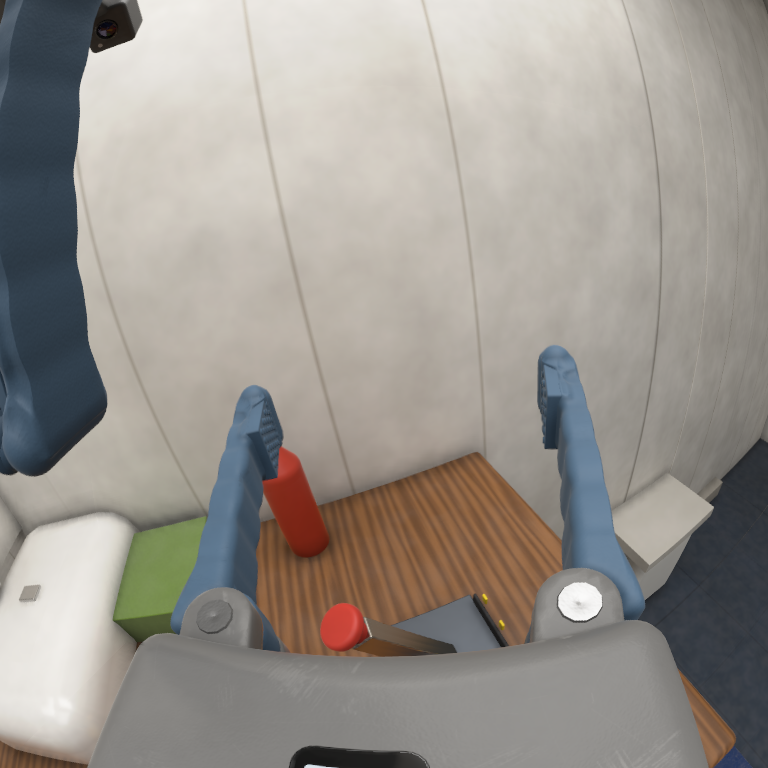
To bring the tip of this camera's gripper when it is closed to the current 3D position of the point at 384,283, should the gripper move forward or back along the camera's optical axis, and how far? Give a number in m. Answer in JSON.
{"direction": "forward", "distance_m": 0.325}

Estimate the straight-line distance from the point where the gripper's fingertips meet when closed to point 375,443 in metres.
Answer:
0.428

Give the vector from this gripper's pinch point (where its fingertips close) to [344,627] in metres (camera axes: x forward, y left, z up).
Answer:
(0.038, 0.035, -0.155)

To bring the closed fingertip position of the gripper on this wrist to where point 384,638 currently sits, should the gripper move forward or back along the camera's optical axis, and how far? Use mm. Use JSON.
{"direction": "forward", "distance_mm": 53}

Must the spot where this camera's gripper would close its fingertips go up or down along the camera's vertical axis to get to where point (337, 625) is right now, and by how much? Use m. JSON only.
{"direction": "down", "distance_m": 0.157}

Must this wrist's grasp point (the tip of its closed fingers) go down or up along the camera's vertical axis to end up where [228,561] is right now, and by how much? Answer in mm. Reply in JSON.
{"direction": "down", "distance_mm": 42}

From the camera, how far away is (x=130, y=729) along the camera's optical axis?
34 millimetres

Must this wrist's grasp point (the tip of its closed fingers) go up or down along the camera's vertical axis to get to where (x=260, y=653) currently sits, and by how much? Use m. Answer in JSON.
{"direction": "down", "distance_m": 0.042}

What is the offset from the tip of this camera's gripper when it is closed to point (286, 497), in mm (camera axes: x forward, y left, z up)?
(276, 132, -137)

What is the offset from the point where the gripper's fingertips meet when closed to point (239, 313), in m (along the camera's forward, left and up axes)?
(0.282, 0.195, 0.095)

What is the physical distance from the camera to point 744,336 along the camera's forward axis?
3.021 ft

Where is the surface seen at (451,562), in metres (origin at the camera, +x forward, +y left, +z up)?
(0.462, -0.090, -0.237)

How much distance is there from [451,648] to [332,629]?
14.3 centimetres

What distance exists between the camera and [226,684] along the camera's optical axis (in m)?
0.044

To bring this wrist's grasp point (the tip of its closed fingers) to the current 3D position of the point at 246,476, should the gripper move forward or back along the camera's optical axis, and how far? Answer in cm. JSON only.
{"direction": "back", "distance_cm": 5.0}

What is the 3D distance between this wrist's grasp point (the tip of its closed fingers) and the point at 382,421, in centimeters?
41.0

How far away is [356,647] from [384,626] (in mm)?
30

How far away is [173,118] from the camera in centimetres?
33.5

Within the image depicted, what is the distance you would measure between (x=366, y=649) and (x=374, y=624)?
0.067 feet

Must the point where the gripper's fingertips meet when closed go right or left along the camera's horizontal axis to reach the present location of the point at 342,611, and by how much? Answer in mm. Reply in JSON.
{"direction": "left", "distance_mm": 37}
